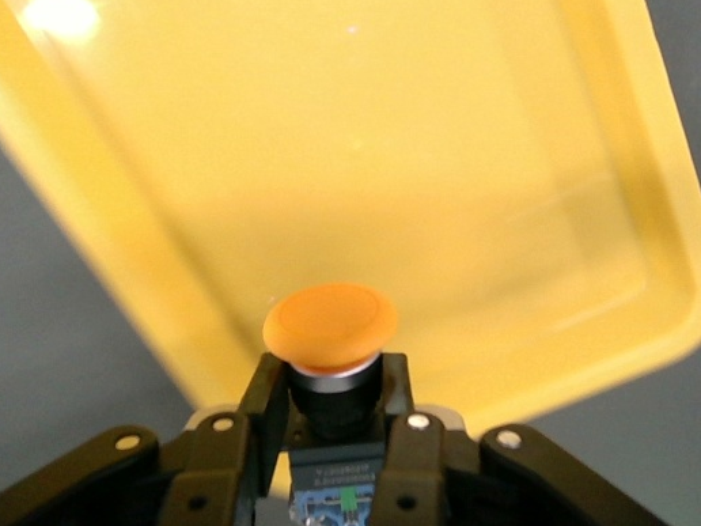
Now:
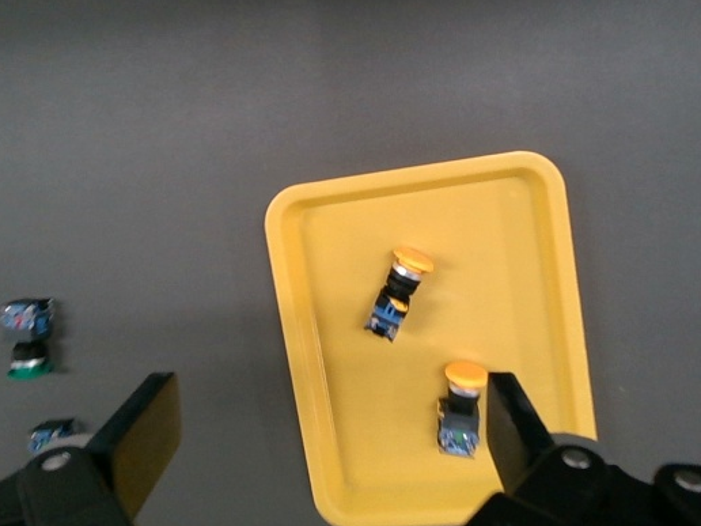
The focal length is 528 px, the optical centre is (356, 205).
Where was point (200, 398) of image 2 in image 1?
[11, 375]
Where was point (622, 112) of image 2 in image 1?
out of view
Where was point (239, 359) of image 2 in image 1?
[40, 290]
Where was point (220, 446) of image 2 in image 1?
[82, 433]
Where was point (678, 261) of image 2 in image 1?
out of view
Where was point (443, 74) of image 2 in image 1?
out of view
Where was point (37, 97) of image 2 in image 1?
out of view
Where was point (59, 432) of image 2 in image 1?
out of view
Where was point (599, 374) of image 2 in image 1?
[680, 96]
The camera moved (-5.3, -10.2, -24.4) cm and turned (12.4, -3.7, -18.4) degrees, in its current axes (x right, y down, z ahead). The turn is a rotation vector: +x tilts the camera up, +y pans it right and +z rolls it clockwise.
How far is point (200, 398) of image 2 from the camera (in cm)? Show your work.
Same point in image 1: (11, 375)
Lens distortion: small
Corrected for the turn = (11, 375) rotated by (-12.4, 3.7, 18.4) degrees = (-20, 378)
Disparity in x = -20 - 200 = -220 px
Pixels from centre = -20 - 356 = -376 px
Depth = (focal length * move right - pixels from centre * move ahead) / disparity = (528 * (-5.3) - (-376) * (-24.4)) / (-220) = (-2798.4 - 9174.4) / (-220) = -11972.8 / (-220) = 54.4 cm
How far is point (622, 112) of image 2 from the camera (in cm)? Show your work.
Same point in image 1: out of view, so can't triangulate
Estimated depth ≈ 46.2 cm
